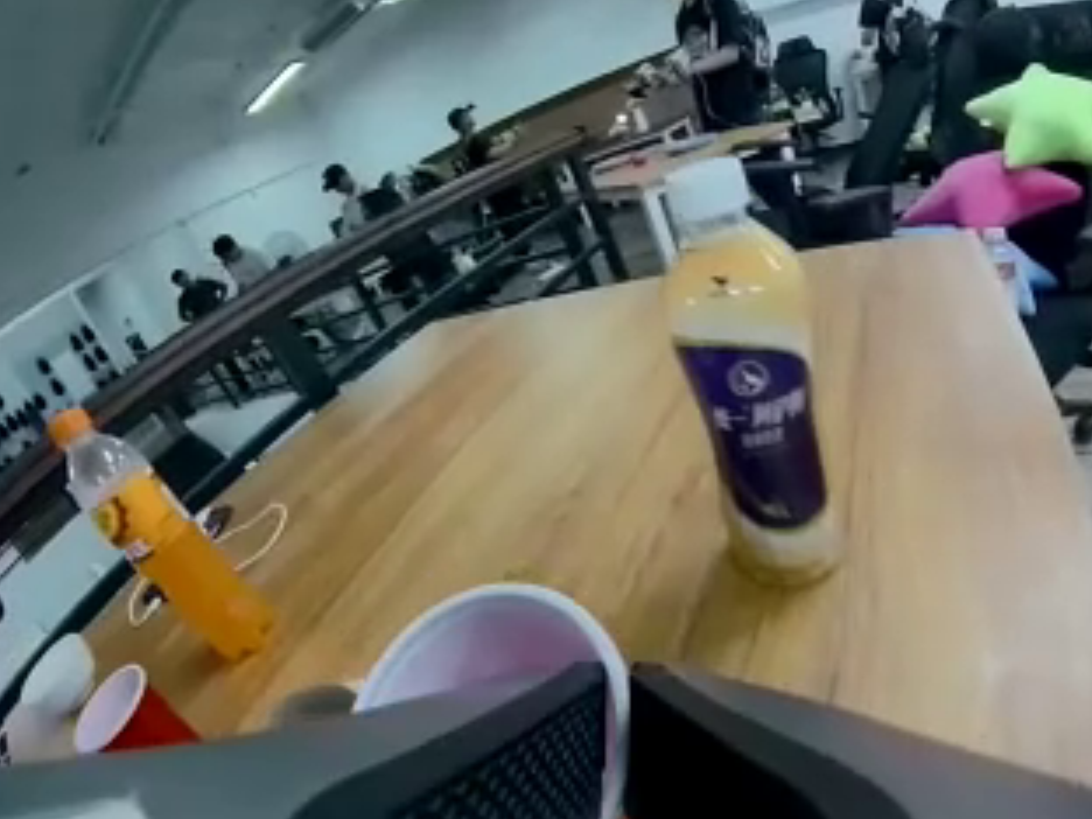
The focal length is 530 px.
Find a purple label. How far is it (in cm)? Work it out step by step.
Pixel: (750, 397)
Edge pixels: (711, 440), (815, 423)
Size in pixels = √((815 - 711)² + (440 - 423)²) = 105 px
True size ≈ 4.7 cm
Depth = focal length · true size / size in pixels = 530 · 4.7 / 105 = 23.7 cm
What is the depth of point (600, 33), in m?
4.92
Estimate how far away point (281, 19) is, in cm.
413.7
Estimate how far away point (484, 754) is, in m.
0.07
